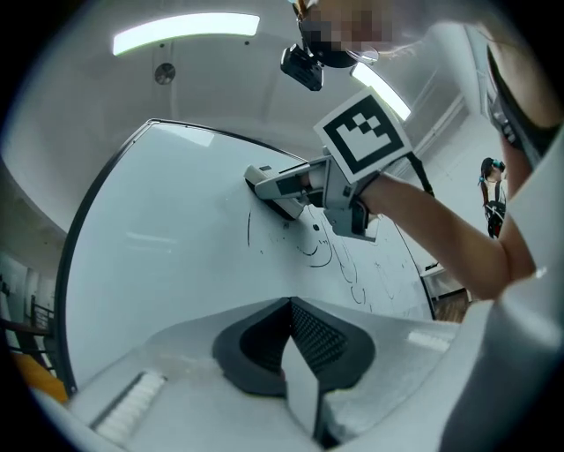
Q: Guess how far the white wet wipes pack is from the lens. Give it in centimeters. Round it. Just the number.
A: White wet wipes pack not found
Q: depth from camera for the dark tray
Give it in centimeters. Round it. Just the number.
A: Not in view
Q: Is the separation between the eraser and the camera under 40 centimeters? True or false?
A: True
